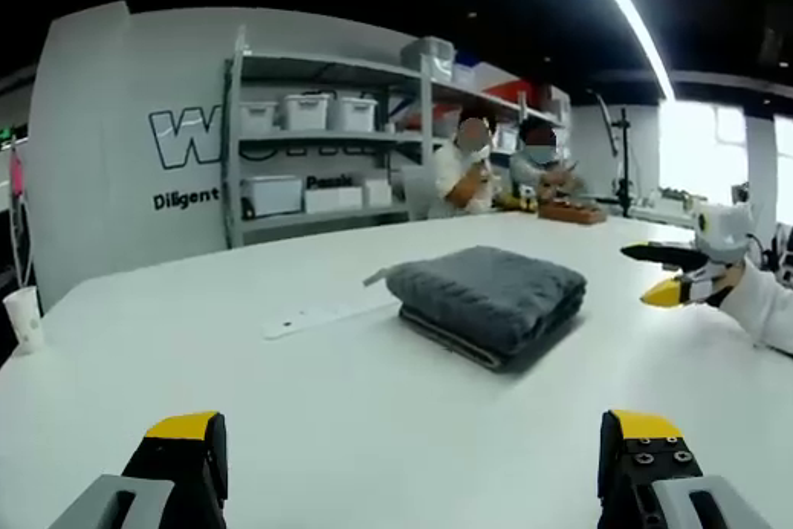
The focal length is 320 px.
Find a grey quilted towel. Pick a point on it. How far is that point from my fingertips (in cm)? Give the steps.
Where the fingertips would meet: pixel (403, 399), depth ≈ 12.4 cm
Grey quilted towel: pixel (500, 298), depth ≈ 27.9 cm
Forward = object depth - fingertip depth = 27.9 - 12.4 = 15.5 cm
Right of the fingertips ≈ 8.3 cm
Down from the fingertips ≈ -2.9 cm
Distance = √(forward² + right² + down²) = √(15.5² + 8.3² + (-2.9)²) = 17.8 cm
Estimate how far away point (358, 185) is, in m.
2.782
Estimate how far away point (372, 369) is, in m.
0.279
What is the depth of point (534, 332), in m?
0.269
